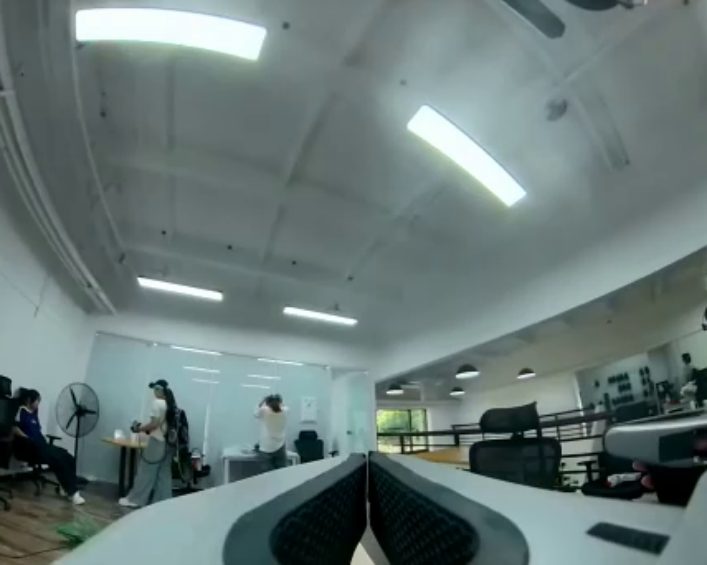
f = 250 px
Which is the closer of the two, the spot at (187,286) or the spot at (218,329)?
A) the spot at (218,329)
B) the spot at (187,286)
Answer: B)
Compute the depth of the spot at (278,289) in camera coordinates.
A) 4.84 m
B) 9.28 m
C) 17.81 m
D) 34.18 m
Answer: A)
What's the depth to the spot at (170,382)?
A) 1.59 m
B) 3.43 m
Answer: B)
